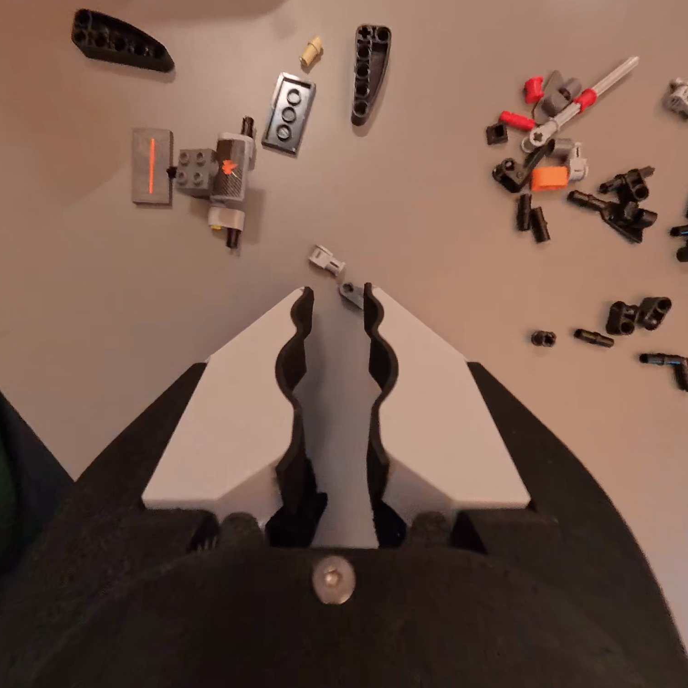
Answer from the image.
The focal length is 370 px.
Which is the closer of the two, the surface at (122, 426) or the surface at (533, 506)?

the surface at (533, 506)

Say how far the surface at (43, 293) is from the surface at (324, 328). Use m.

approx. 0.125 m

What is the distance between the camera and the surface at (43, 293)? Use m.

approx. 0.160 m

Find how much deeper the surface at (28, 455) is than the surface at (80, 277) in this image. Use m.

approx. 0.080 m

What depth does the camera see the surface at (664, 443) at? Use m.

approx. 0.180 m

